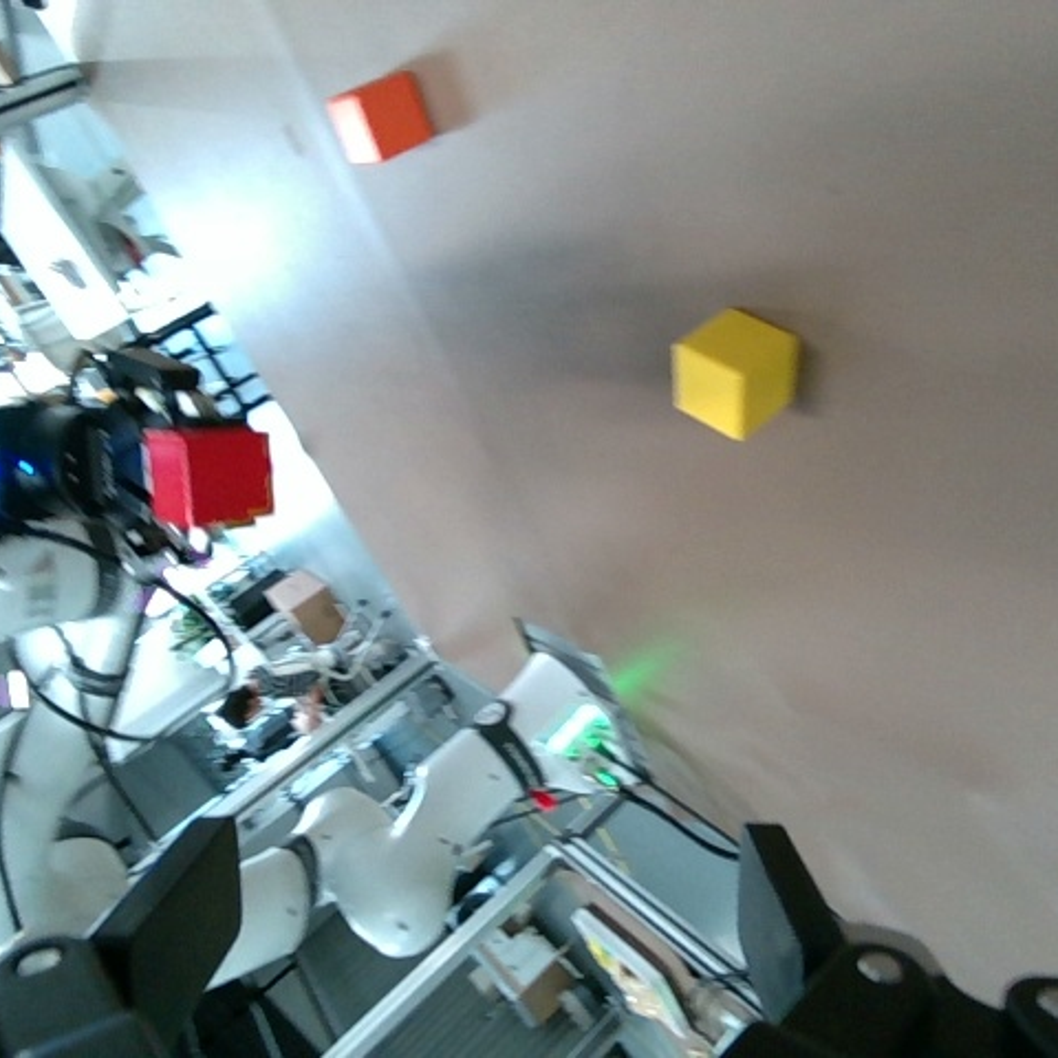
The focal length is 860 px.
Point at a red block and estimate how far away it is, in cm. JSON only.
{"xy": [380, 120], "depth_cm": 63.9}
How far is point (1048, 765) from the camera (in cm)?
53.7
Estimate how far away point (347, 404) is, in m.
1.222
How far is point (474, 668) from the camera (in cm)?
156.7
